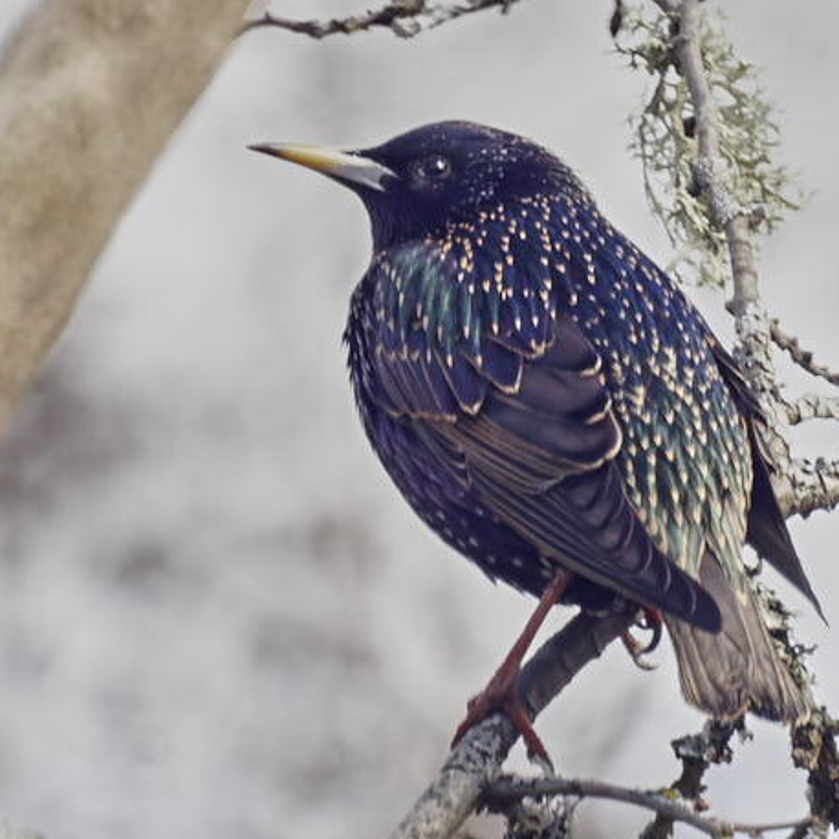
Operator: For a two-finger grasp, how wide is the common starling in mm? Format: JSON
Robot: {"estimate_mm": 80}
